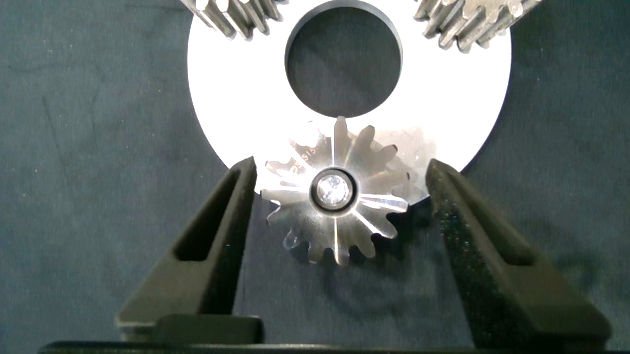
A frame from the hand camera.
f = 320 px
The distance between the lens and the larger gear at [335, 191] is 10.5 centimeters.
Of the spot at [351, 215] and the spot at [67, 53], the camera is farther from the spot at [67, 53].
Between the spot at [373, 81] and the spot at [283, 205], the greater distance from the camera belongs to the spot at [373, 81].
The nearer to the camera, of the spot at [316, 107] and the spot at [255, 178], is the spot at [255, 178].
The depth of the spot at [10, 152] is 16.0 centimeters.
